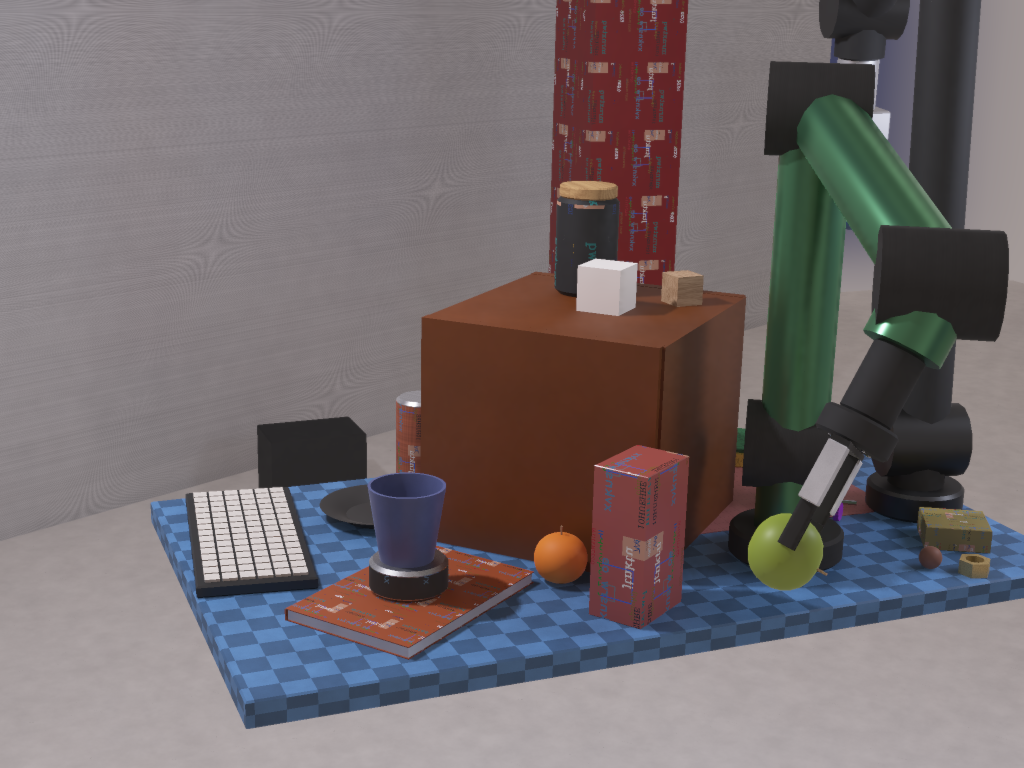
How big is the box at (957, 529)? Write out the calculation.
Actual size: about 8.6 cm
Edge pixels: (917, 527), (992, 532)
Apparent size = sqrt((992 - 917)^2 + (532 - 527)^2) = 75 px
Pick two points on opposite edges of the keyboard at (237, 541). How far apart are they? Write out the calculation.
Actual size: about 13.0 cm
Edge pixels: (191, 545), (304, 536)
Apparent size = sqrt((304 - 191)^2 + (545 - 536)^2) = 113 px
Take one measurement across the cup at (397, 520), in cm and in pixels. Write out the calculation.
Actual size: about 6.9 cm
Edge pixels: (373, 520), (439, 520)
Apparent size = 439 - 373 = 66 px
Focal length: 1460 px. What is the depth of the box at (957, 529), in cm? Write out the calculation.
Depth = focal length * actual size / apparent size = 1460 * 8.6 / 75 = 167.4 cm
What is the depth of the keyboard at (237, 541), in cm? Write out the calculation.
Depth = focal length * actual size / apparent size = 1460 * 13.0 / 113 = 168.0 cm
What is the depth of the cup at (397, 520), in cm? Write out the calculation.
Depth = focal length * actual size / apparent size = 1460 * 6.9 / 66 = 152.6 cm
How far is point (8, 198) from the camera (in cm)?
376.5
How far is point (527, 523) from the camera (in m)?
1.671
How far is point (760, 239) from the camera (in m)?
6.487
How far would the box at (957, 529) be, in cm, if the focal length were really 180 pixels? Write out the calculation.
Depth = focal length * actual size / apparent size = 180 * 8.6 / 75 = 20.6 cm
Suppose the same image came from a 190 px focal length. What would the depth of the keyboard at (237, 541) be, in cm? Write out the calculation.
Depth = focal length * actual size / apparent size = 190 * 13.0 / 113 = 21.9 cm
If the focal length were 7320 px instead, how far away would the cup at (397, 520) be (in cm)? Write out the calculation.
Depth = focal length * actual size / apparent size = 7320 * 6.9 / 66 = 765.3 cm
